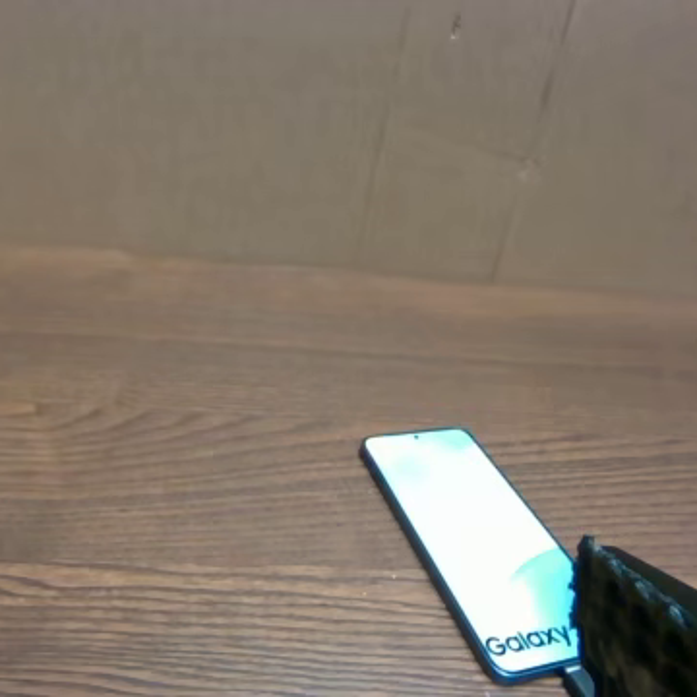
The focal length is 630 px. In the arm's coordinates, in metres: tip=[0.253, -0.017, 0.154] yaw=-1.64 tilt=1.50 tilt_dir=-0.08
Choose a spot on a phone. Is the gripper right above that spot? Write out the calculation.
Phone: pixel (496, 560)
Going straight down, the gripper lands: below the image
Gap right in the image: about 0.135 m
Gap up in the image: about 0.154 m
Image right, in the arm's axes = (cos(yaw), sin(yaw)) = (cos(-1.64), sin(-1.64)) = (-0.069, -0.998)
Image up, in the arm's axes = (-sin(yaw), cos(yaw)) = (0.998, -0.069)
Move = gap right * image right + gap up * image up = 0.135 * (-0.069, -0.998) + 0.154 * (0.998, -0.069) = (0.144, -0.145) m
Goal = tip + move = (0.253, -0.017) + (0.144, -0.145) = (0.397, -0.162) m
Distance to move = sqrt(0.144^2 + (-0.145)^2) = 0.204 m
Lined up (within 0.02 m)? 0.204 >= 0.02, so no
